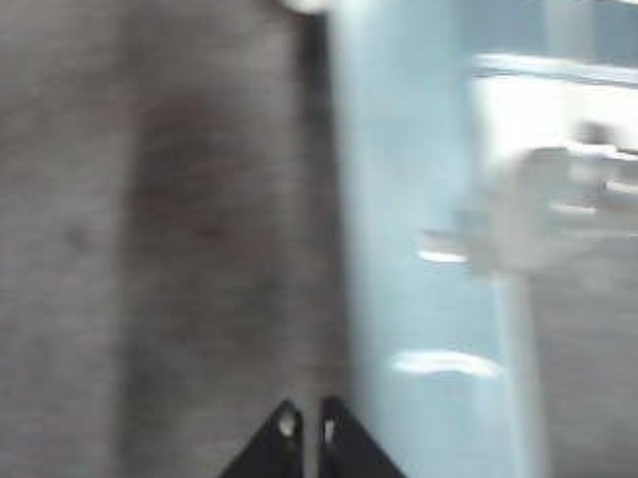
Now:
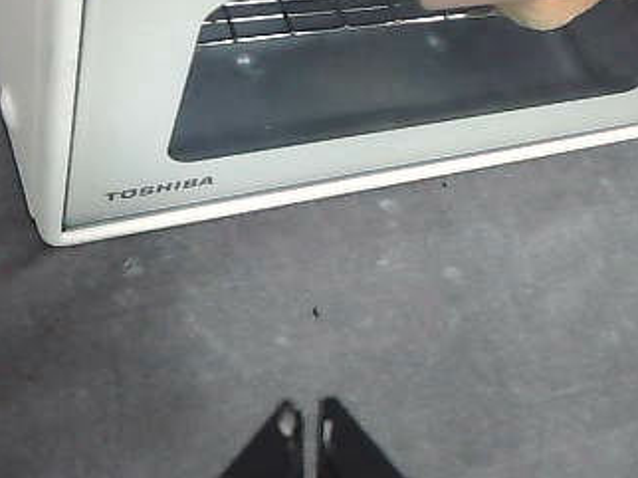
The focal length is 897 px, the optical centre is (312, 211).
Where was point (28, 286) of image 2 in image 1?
[236, 82]
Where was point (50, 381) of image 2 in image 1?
[239, 251]
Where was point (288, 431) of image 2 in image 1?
on the gripper
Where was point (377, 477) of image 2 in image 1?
on the gripper
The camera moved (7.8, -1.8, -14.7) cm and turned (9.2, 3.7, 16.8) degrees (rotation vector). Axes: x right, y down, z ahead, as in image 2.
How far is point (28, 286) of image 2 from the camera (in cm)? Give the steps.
Same point in image 1: (236, 82)
Lens distortion: small
With the camera's turn undone = (236, 82) rotated by (-9.2, -3.7, -16.8) degrees = (166, 260)
Shift in x = 166 - 28 = 138 px
Pixels from centre = 166 - 312 = -146 px
Depth = (focal length * move right - pixels from centre * move ahead) / shift = (897 * 7.8 - (-146) * (-14.7)) / 138 = (6996.6 - 2146.2) / 138 = 4850.4 / 138 = 35.1 cm
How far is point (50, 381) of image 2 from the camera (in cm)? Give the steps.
Same point in image 1: (239, 251)
Lens distortion: small
With the camera's turn undone = (239, 251) rotated by (-9.2, -3.7, -16.8) degrees = (215, 425)
Shift in x = 215 - 50 = 165 px
Pixels from centre = 215 - 312 = -97 px
Depth = (focal length * move right - pixels from centre * move ahead) / shift = (897 * 7.8 - (-97) * (-14.7)) / 165 = (6996.6 - 1425.9) / 165 = 5570.7 / 165 = 33.8 cm
